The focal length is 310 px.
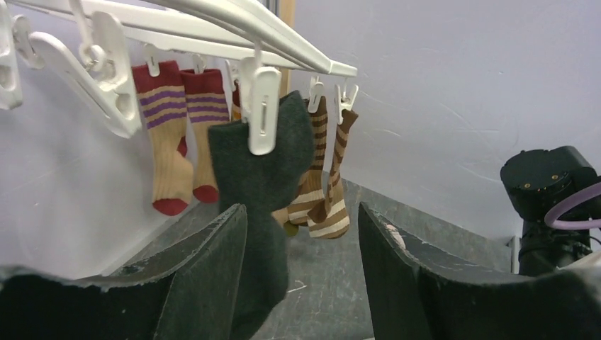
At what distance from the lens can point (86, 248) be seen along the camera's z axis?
21.77 inches

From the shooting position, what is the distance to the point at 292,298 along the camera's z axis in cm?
58.4

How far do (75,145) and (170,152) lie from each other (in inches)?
5.83

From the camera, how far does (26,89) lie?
40.2cm

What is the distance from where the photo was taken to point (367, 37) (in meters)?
0.683

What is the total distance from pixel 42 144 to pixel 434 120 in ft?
2.391

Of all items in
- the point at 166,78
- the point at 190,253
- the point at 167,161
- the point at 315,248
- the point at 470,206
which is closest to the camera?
the point at 190,253

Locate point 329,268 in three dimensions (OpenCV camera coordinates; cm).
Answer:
(5.0, 20.5, 64.1)

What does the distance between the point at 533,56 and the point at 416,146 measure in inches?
11.33

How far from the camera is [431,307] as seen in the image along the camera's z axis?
0.204 feet

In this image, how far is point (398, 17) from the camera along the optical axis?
630 millimetres

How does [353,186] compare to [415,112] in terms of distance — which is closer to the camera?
[415,112]

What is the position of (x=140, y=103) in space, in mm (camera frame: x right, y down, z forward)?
(-277, -114, 512)

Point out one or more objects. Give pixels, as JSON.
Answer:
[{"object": "hanger", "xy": [283, 35]}, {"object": "clipped sock", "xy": [259, 170]}]

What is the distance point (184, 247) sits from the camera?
92mm

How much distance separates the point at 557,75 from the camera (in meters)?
0.549

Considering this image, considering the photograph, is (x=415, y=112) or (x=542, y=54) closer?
(x=542, y=54)

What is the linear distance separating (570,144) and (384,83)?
1.266ft
